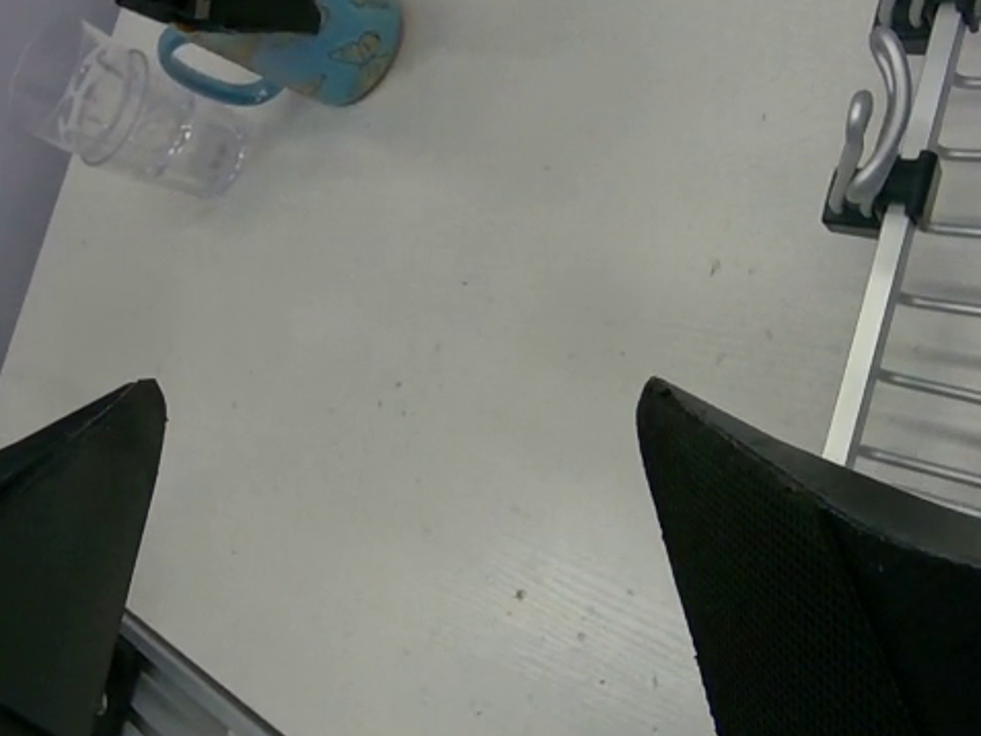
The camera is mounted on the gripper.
- Suppose you trimmed away the right half of the picture. Would most of the greyer teal mug at pixel [334, 64] remain?
- Yes.
- Which side of the dish rack at pixel [936, 412] do I nudge, left or right, so it ends up farther from the middle of the image?
- Left.
